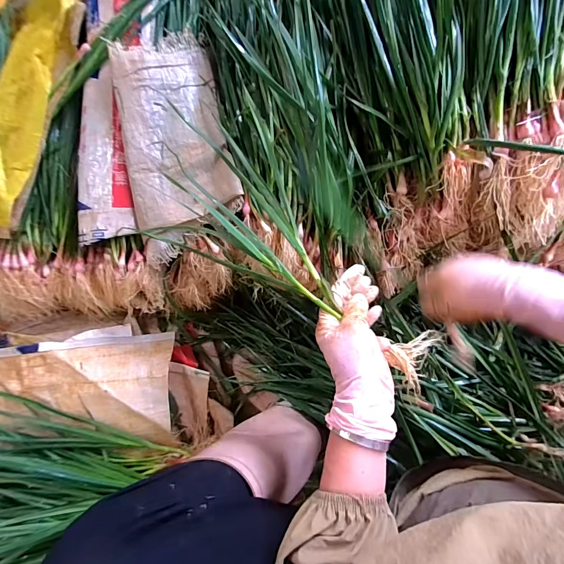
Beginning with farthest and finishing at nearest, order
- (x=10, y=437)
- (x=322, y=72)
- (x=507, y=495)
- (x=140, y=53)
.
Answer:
(x=10, y=437) → (x=140, y=53) → (x=322, y=72) → (x=507, y=495)

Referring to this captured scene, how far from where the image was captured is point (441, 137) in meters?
0.46

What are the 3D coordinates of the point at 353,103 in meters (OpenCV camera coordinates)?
(0.103, -0.257, 0.502)

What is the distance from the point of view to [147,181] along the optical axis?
55.9 cm

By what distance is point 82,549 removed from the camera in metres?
0.27

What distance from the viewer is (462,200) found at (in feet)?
1.60

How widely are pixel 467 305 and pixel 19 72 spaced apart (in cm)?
80.9

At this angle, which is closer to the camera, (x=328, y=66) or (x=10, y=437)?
(x=328, y=66)

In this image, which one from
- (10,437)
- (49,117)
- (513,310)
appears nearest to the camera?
(513,310)

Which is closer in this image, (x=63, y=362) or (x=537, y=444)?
(x=537, y=444)

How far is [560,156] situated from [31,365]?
2.997 ft

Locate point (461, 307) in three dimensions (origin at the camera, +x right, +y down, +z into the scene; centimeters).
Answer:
(20.1, 2.9, 38.9)

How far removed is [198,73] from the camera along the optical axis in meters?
0.59

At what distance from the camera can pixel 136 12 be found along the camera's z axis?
0.59 metres

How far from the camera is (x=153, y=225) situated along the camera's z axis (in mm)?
558

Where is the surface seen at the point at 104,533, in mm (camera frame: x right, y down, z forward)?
(-144, 203, 281)

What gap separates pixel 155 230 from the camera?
54.5 cm

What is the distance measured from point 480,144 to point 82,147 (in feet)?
2.04

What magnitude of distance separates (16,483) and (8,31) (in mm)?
937

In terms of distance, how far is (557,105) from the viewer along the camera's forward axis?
432mm

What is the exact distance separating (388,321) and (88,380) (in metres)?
0.56

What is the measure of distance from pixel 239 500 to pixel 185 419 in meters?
0.39

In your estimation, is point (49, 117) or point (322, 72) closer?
point (322, 72)
